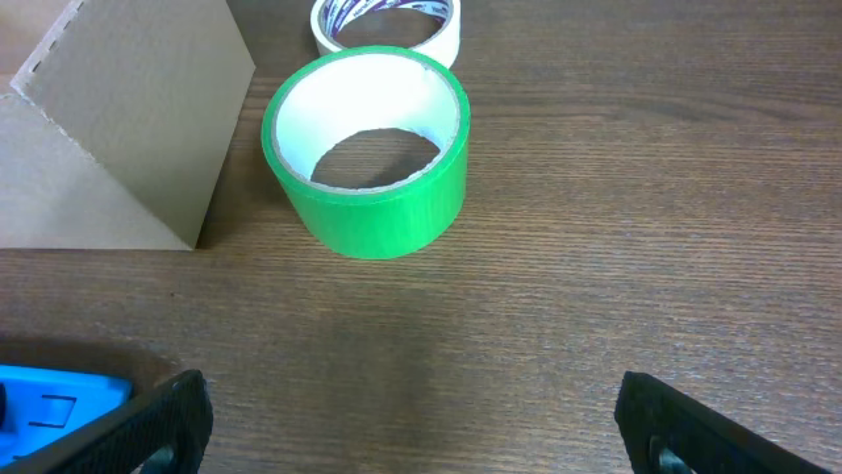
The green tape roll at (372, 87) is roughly eight centimetres across.
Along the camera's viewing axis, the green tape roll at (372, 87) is twenty-two centimetres out.
